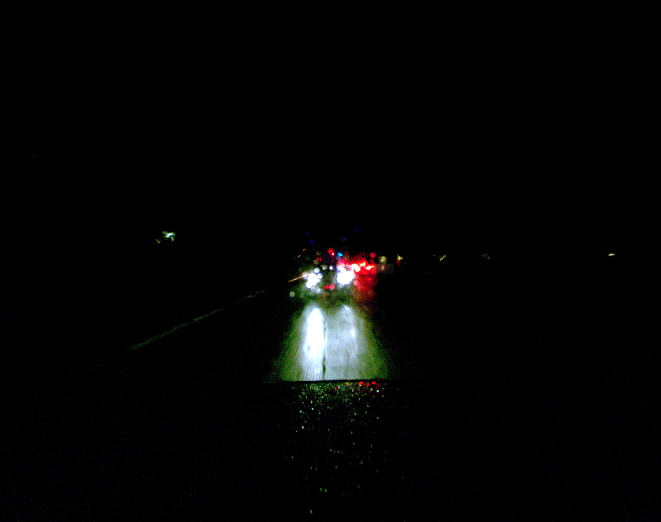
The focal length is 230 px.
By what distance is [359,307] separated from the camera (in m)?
8.68

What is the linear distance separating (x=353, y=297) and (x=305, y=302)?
2.47 m

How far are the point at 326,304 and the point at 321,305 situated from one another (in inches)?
10.2

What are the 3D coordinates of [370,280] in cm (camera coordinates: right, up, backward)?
(329, -147, -1996)

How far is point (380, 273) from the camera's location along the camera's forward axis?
103ft

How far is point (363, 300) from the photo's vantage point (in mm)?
10378

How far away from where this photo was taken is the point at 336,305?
365 inches

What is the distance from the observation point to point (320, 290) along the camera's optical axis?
34.9 feet

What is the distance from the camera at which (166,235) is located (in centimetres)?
3342

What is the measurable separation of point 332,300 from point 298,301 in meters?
1.57

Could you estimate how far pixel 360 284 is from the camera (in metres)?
17.0

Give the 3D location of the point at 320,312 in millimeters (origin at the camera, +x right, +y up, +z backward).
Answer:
(-404, -1685, -8014)

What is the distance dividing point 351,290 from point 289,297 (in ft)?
13.1

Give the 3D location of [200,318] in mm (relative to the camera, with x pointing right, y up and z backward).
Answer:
(-4101, -1725, -7230)

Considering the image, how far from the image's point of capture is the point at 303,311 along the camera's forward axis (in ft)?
27.5

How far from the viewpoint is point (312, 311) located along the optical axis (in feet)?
27.2
